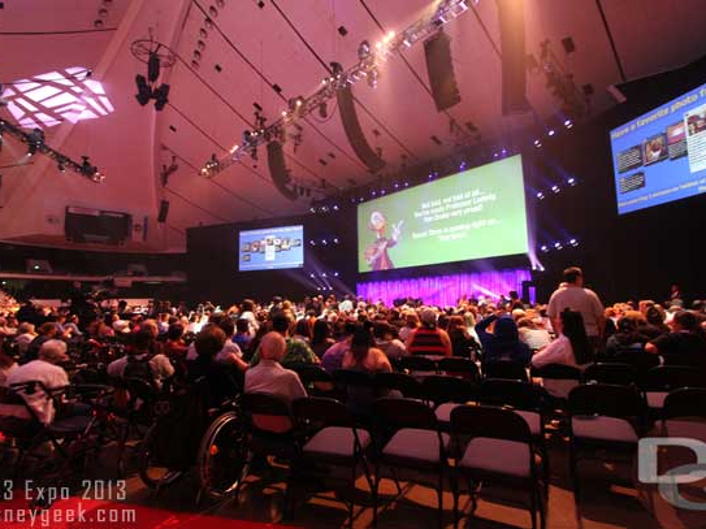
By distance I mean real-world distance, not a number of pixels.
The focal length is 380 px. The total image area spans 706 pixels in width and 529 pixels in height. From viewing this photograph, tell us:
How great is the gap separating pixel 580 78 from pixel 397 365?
8857 millimetres

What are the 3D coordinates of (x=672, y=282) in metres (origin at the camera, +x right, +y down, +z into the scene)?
(6.40, 0.36, 7.45)

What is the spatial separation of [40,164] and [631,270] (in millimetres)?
20503

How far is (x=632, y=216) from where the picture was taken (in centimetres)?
792

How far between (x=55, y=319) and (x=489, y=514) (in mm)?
9656

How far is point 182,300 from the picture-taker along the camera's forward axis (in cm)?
2185

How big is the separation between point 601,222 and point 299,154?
1022cm

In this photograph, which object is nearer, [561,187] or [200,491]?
[200,491]

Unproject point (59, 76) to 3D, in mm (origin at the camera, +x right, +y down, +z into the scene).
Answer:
(-9102, -5848, 11813)

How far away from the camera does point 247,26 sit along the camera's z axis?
10114mm

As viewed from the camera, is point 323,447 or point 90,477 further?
point 90,477

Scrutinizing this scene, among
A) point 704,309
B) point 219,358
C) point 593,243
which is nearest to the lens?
point 219,358

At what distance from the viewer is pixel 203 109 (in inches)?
523

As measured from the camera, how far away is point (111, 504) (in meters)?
2.73

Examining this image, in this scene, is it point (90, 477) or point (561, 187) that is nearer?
point (90, 477)

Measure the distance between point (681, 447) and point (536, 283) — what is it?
8.22 metres

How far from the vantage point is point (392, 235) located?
13.6 m

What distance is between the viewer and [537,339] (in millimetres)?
4887

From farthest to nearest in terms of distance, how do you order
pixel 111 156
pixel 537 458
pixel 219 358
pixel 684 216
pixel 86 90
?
pixel 111 156 → pixel 86 90 → pixel 684 216 → pixel 219 358 → pixel 537 458

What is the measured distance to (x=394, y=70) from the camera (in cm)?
1020

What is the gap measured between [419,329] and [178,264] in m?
22.2

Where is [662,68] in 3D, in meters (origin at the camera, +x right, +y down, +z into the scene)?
(6.75, -4.28, 8.13)

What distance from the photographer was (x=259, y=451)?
2671 mm
